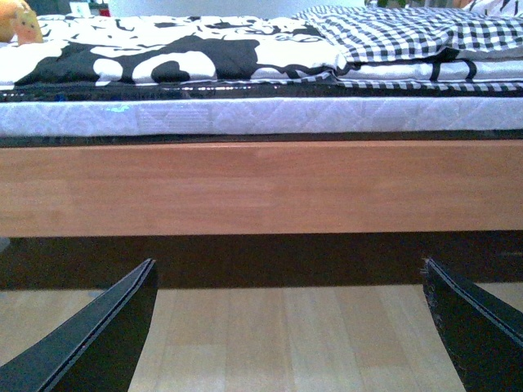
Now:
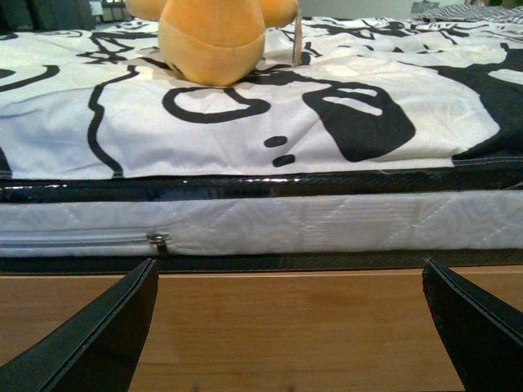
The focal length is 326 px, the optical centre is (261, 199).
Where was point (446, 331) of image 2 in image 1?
on the gripper
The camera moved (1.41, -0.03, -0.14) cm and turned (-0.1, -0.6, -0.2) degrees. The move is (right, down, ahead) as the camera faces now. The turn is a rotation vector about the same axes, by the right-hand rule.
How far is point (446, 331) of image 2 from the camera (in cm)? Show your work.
Same point in image 1: it moves with the camera, so can't triangulate
Estimated depth ≈ 8.8 cm
